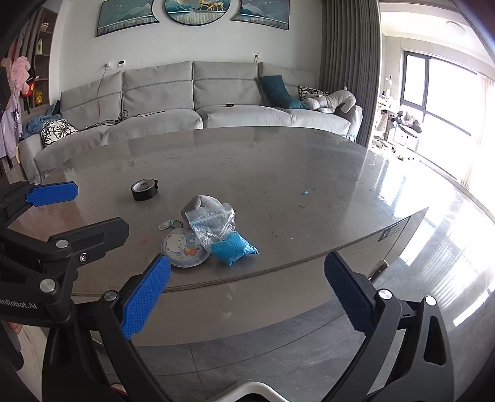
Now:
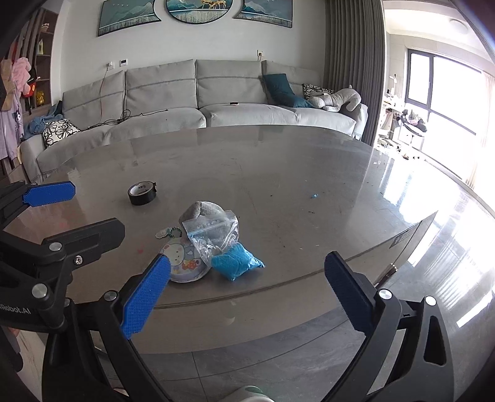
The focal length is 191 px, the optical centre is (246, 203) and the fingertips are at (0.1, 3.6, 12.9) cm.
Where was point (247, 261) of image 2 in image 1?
[242, 247]
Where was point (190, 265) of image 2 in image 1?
[191, 252]
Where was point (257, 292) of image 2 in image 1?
[252, 277]
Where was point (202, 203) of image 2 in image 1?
[202, 197]
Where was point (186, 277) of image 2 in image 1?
[187, 262]
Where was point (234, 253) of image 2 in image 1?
[231, 239]
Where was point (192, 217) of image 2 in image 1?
[194, 208]
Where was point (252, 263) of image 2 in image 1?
[248, 249]
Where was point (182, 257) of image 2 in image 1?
[184, 245]
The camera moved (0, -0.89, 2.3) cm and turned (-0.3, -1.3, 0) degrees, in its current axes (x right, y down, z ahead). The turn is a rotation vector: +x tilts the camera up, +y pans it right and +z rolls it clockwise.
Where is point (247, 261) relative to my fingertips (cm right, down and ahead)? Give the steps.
Match in image 1: (242, 247)
Lens distortion: too large to triangulate
Depth ≈ 16.5 cm
Right of the camera ≈ 0.0 cm
Down from the camera ≈ 5.2 cm
From the fingertips = (right, down, depth) − fingertips = (0.0, 5.2, 16.5) − (0.1, 3.6, 12.9) = (-0.1, 1.6, 3.6) cm
Between the fingers? no
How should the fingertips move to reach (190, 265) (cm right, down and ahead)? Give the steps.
Match in image 1: (191, 252)
Lens distortion: too large to triangulate
Depth ≈ 16.9 cm
Right of the camera ≈ -5.4 cm
Down from the camera ≈ 5.9 cm
From the fingertips = (right, down, depth) − fingertips = (-5.4, 5.9, 16.9) − (0.1, 3.6, 12.9) = (-5.5, 2.3, 4.0) cm
Between the fingers? no
